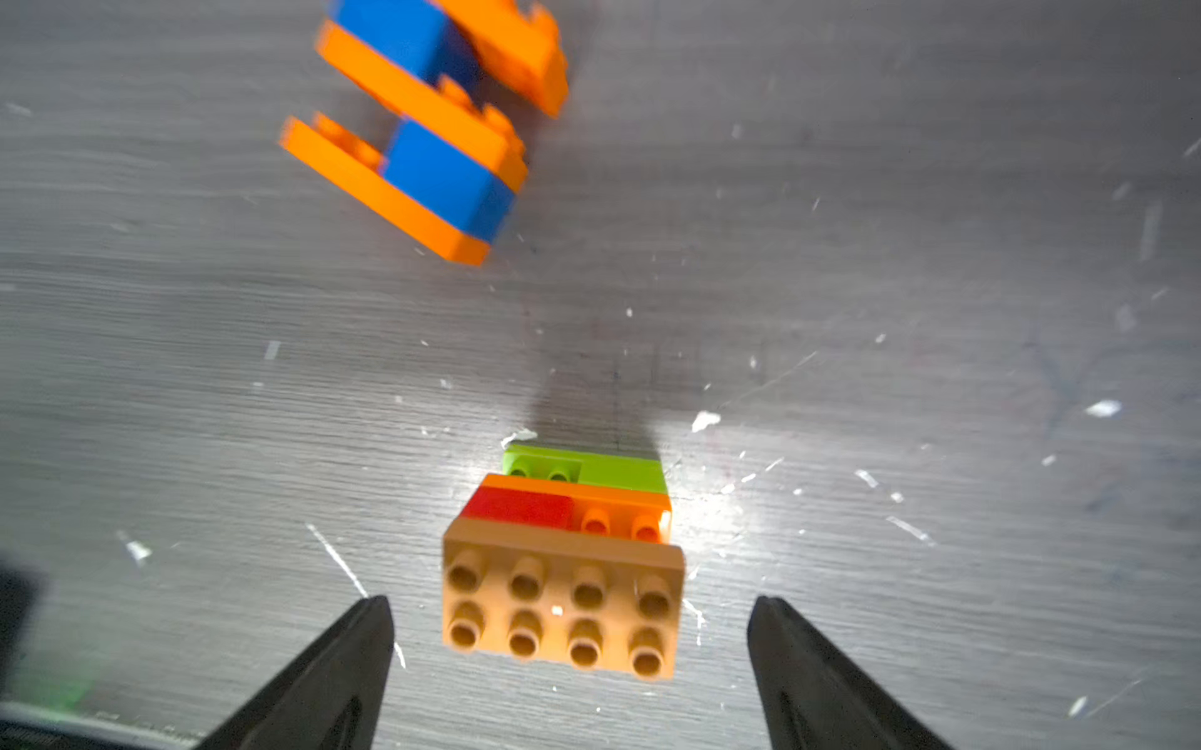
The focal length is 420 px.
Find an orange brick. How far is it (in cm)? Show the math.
Pixel: (548, 595)
Endpoints: (444, 582), (679, 615)
Size in pixels = sqrt((679 - 444)**2 + (615 - 582)**2) = 237 px
True size ~ 5.9 cm
Distance = focal length * true size / size in pixels = 420 * 5.9 / 237 = 10.5 cm
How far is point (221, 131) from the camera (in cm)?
16.5
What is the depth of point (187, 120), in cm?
16.6
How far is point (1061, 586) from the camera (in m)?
0.15
